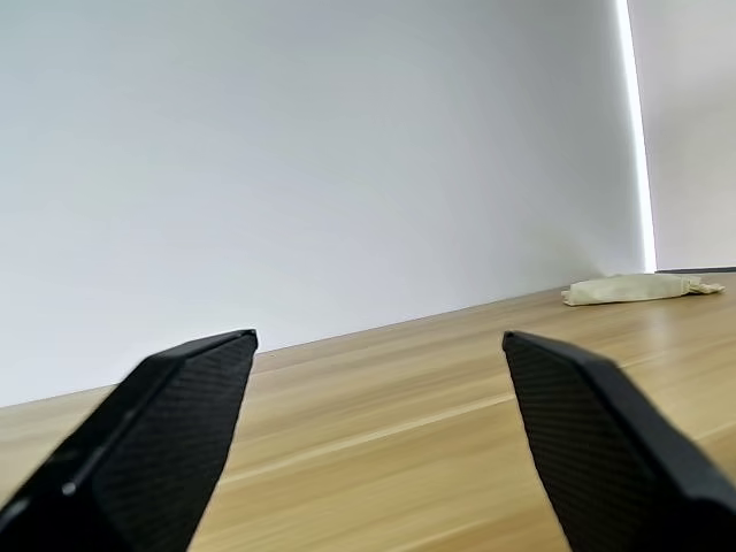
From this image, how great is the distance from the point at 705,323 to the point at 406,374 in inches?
13.42

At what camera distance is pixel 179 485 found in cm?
6.4

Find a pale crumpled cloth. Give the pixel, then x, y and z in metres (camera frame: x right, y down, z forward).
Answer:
(638,289), at (0.442, -0.015, 0.580)

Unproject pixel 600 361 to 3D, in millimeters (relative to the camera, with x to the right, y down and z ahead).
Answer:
(44, 12, 67)

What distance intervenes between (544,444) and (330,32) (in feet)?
2.391

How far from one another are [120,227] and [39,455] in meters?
0.366

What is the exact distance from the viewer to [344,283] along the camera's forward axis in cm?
64.9

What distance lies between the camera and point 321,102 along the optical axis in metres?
0.611

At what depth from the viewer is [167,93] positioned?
1.843ft

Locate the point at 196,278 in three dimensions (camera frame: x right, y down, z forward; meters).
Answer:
(-0.300, -0.033, 0.591)

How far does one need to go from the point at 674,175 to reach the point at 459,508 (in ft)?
3.106

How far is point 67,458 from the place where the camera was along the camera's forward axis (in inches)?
1.85

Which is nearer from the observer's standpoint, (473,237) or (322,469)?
(322,469)

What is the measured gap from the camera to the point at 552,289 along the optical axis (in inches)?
29.78

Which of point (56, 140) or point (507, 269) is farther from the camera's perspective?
point (507, 269)

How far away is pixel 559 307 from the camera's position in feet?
1.972

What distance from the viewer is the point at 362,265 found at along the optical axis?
2.146 ft

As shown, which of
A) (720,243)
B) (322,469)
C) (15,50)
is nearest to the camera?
(322,469)
